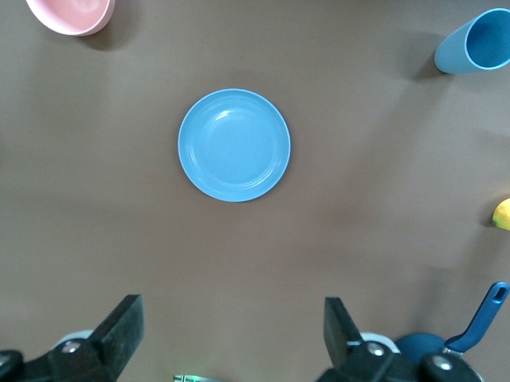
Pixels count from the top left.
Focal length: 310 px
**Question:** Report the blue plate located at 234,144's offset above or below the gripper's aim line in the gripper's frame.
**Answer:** Move the gripper 10.0 centimetres up.

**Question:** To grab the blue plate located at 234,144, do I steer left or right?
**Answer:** From what I can see, left.

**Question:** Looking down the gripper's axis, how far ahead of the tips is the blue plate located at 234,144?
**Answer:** Approx. 41.0 centimetres.

